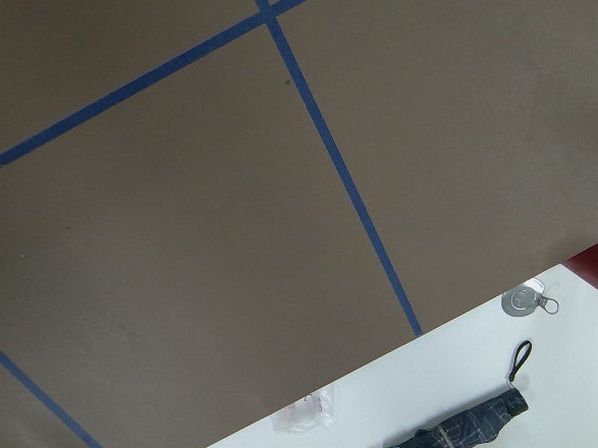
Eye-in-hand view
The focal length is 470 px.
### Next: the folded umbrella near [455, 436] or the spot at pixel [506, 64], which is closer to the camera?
spot at pixel [506, 64]

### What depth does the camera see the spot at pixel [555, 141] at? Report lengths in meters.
0.508

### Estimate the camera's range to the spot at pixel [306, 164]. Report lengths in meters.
0.471

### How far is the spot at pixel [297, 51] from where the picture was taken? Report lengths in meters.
0.428

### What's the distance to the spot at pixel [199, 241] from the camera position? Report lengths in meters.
0.483

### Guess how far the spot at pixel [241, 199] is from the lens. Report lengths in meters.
0.473

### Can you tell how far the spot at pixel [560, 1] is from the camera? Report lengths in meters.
0.452

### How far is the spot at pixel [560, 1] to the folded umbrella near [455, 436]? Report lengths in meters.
0.633

